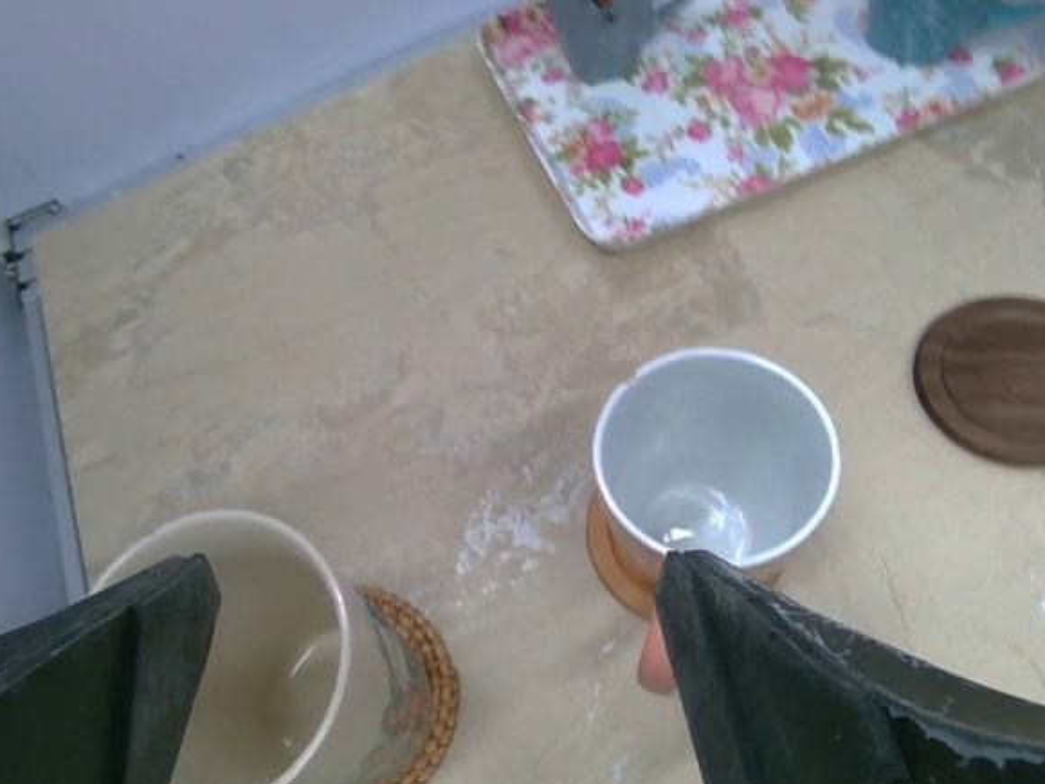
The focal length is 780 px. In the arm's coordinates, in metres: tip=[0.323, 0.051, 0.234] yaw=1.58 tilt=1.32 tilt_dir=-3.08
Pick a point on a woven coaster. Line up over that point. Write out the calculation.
Woven coaster: pixel (438, 658)
Where the gripper would land: (561, 723)
Offset right in the image ≈ -0.055 m
Offset up in the image ≈ 0.029 m
Image right, in the arm's axes = (cos(yaw), sin(yaw)) = (cos(1.58), sin(1.58)) = (-0.009, 1.000)
Image up, in the arm's axes = (-sin(yaw), cos(yaw)) = (-1.000, -0.009)
Move = offset right · image right + offset up · image up = -0.055 · (-0.009, 1.000) + 0.029 · (-1.000, -0.009) = (-0.029, -0.055) m
Target = tip + move = (0.323, 0.051) + (-0.029, -0.055) = (0.294, -0.004) m
Length of the move = √((-0.029)² + (-0.055)²) = 0.062 m
Lined up before the move (within 0.02 m)? 0.062 ≥ 0.02, so no
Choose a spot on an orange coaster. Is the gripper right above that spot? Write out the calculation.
Orange coaster: pixel (624, 584)
Where the gripper would land: (561, 723)
Offset right in the image ≈ 0.032 m
Offset up in the image ≈ 0.058 m
Image right, in the arm's axes = (cos(yaw), sin(yaw)) = (cos(1.58), sin(1.58)) = (-0.009, 1.000)
Image up, in the arm's axes = (-sin(yaw), cos(yaw)) = (-1.000, -0.009)
Move = offset right · image right + offset up · image up = 0.032 · (-0.009, 1.000) + 0.058 · (-1.000, -0.009) = (-0.058, 0.031) m
Target = tip + move = (0.323, 0.051) + (-0.058, 0.031) = (0.265, 0.082) m
Length of the move = √((-0.058)² + 0.031²) = 0.066 m
Lined up (within 0.02 m)? 0.066 ≥ 0.02, so no
